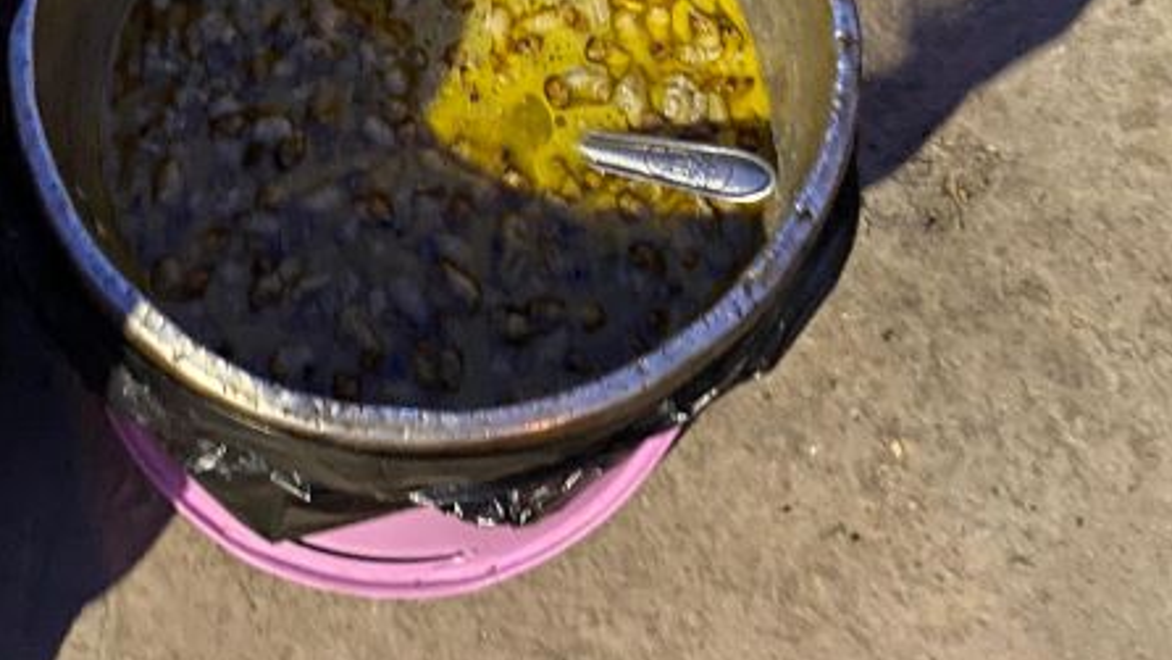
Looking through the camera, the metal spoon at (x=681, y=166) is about 93.2 cm away.
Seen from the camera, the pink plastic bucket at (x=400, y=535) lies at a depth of 102.5 cm.
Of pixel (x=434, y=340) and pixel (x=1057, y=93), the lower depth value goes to pixel (x=434, y=340).
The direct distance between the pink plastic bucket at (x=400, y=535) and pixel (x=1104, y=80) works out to 39.0 cm.
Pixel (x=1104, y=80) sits 111.8 cm from the camera.
